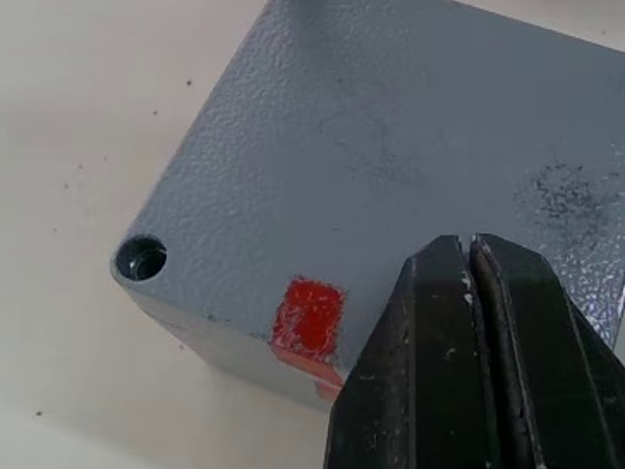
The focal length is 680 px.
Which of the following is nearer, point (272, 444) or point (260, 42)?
point (260, 42)

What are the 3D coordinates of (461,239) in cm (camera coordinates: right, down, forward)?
(2.3, 0.1, 10.3)

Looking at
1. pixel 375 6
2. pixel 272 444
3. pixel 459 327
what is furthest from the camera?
pixel 272 444

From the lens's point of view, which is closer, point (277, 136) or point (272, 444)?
point (277, 136)

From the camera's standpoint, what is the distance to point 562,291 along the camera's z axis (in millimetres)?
79

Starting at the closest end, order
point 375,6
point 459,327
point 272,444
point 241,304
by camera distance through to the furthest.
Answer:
1. point 459,327
2. point 241,304
3. point 375,6
4. point 272,444

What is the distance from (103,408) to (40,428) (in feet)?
0.045

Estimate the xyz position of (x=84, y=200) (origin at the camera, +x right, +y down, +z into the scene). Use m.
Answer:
(-0.056, -0.009, 0.177)

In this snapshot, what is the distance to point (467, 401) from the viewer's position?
6.1cm

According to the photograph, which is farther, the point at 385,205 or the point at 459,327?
the point at 385,205

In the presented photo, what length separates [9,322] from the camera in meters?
0.166

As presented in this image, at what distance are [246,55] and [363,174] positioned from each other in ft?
0.102

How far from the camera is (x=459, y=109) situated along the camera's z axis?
11.3 cm

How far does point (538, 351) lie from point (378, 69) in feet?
0.218

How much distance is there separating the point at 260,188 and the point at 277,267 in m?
0.014

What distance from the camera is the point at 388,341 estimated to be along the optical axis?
2.83 inches

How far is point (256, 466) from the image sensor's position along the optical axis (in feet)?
0.483

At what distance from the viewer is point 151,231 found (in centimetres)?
10.9

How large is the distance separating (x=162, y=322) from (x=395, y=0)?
71mm

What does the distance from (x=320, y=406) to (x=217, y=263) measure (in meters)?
0.050

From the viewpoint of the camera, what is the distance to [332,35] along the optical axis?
121mm

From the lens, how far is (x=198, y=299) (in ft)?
0.340

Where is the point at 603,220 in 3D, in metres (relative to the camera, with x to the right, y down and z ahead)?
(0.046, -0.002, 0.103)
